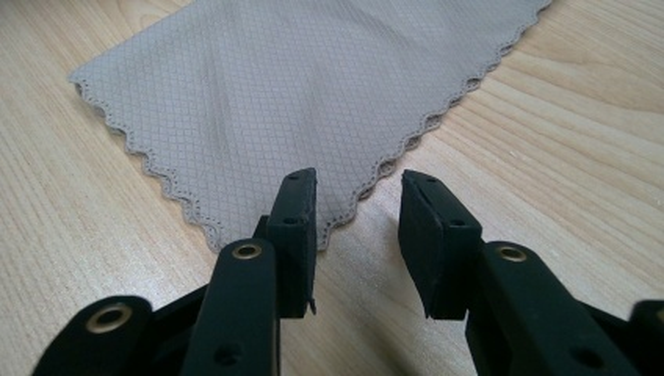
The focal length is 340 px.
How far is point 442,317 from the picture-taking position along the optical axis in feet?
0.24

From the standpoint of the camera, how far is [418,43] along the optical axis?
0.15 meters

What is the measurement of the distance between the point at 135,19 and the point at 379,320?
0.595ft

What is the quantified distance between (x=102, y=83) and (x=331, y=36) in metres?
0.10

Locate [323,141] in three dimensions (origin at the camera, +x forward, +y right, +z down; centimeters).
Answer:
(13.0, -0.3, -1.8)

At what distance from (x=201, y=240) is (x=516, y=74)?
14.3 cm

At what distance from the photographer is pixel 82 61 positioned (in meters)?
0.15

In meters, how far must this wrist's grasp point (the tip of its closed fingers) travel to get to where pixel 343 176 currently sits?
0.02

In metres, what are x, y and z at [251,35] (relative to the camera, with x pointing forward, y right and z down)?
(0.159, -0.037, -0.072)

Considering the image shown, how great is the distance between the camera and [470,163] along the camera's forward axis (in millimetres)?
124

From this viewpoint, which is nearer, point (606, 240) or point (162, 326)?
point (162, 326)

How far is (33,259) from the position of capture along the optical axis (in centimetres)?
11.0

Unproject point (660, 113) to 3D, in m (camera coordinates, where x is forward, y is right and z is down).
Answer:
(0.133, 0.129, -0.030)

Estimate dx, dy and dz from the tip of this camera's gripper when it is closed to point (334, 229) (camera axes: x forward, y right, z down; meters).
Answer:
(0.002, -0.008, 0.005)

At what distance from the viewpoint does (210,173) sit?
125 millimetres

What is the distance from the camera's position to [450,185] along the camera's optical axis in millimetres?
120

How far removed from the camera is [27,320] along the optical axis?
0.10 m

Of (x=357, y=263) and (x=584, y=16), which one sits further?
(x=584, y=16)

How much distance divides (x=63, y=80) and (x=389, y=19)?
5.93 inches

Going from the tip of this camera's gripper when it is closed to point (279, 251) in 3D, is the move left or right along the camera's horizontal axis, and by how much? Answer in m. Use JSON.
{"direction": "left", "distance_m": 0.020}

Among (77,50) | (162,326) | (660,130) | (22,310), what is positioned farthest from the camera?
(77,50)

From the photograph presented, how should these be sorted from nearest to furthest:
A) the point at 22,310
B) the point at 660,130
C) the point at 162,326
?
the point at 162,326
the point at 22,310
the point at 660,130

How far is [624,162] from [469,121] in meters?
0.06

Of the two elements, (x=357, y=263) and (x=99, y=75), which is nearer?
(x=357, y=263)

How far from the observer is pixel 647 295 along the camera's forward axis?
0.330 ft

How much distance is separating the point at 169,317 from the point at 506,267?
6.2 centimetres

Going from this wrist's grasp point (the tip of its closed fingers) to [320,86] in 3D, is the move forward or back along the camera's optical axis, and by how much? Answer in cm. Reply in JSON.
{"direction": "forward", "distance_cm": 2.9}
